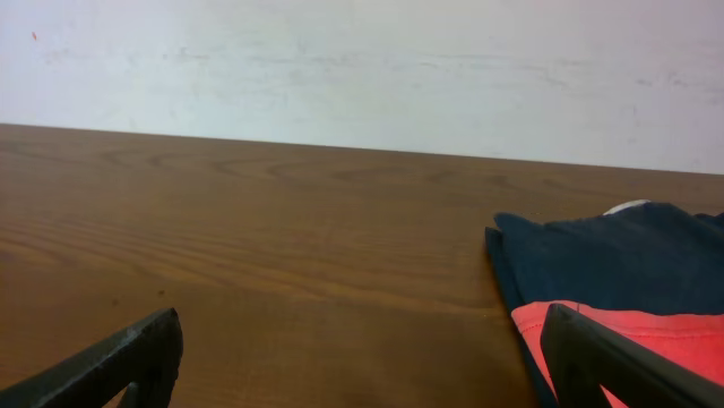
Increasing the gripper's distance from the coral-red cloth at pixel (682,336) requires a lateral move to the left.
To line the navy cloth at pixel (635,260) up with the gripper, the robot's other arm would have to move it in this image to the left.
In image terms, the vertical direction the coral-red cloth at pixel (682,336) must move to reach the navy cloth at pixel (635,260) is up.
